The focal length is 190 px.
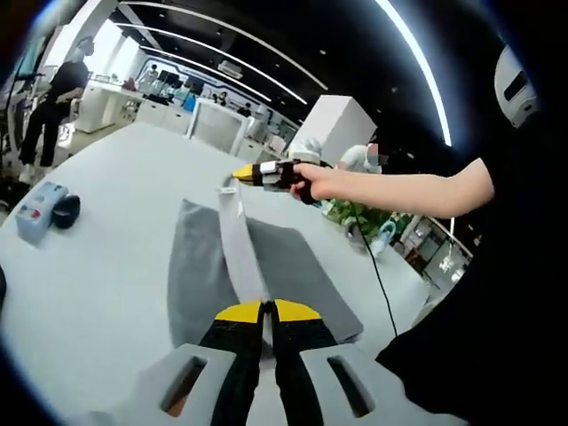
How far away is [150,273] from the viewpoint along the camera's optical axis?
200 mm

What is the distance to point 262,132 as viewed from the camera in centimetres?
342.8

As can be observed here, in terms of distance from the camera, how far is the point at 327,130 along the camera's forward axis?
10.459 ft

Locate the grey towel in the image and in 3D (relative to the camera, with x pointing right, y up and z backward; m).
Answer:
(266, 266), at (-0.015, -0.096, -0.348)

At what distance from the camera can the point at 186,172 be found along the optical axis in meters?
0.53

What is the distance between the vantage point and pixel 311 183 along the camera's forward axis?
37.6cm

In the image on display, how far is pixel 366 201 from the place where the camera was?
31.9 centimetres

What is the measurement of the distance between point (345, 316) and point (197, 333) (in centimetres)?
29.6

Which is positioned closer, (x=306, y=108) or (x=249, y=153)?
(x=249, y=153)

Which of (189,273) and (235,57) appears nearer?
(189,273)

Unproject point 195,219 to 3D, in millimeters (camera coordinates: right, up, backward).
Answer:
(-158, -8, -355)

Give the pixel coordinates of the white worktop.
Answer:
[106,266]

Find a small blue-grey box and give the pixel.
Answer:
(40, 210)

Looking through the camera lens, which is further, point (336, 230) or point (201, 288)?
point (336, 230)

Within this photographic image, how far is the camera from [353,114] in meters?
3.06

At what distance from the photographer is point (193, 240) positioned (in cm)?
30.2

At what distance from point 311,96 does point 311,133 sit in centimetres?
151.5

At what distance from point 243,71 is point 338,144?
13.776 ft

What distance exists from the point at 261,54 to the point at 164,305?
15.732 feet

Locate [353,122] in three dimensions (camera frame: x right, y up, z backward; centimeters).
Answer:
(156.0, 185.0, -314.1)
